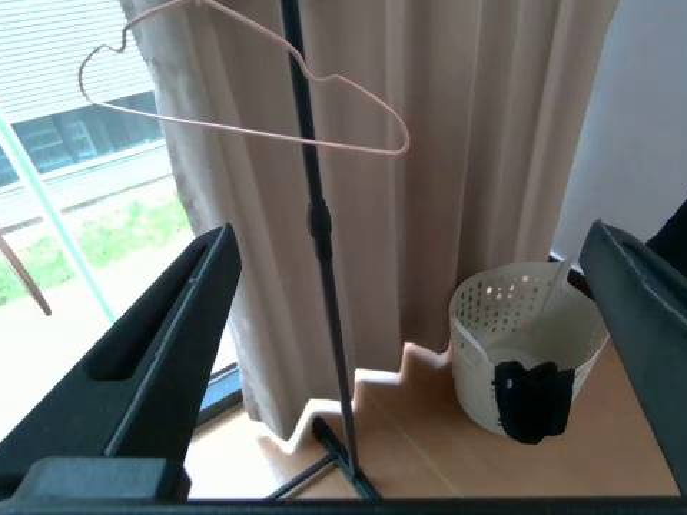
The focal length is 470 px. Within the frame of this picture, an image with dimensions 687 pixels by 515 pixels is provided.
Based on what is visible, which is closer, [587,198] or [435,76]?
[435,76]

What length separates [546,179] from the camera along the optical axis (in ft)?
3.935

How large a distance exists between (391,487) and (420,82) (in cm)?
90.0

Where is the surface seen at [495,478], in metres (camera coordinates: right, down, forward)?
(0.365, 0.533, 1.100)

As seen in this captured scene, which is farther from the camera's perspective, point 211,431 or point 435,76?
point 211,431

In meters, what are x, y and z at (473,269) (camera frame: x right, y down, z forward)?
(0.340, 0.032, 1.219)

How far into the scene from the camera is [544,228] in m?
1.324

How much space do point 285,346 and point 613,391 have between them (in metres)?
0.930

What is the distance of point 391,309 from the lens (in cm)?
115.6

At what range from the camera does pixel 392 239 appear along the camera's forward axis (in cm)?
101.7

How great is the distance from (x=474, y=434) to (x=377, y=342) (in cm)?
34.4

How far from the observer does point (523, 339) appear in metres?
1.322

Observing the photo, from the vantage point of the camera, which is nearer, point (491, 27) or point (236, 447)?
point (491, 27)

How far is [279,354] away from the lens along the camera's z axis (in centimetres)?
104.0

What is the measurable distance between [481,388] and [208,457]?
0.688 m

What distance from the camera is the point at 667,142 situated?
1.124 metres

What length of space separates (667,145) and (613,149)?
5.68 inches

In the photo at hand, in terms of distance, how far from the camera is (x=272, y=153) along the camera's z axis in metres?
0.794

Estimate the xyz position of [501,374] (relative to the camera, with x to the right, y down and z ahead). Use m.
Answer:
(0.325, 0.241, 0.947)

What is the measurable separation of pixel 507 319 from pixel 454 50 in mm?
774

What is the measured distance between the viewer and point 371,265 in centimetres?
105.9
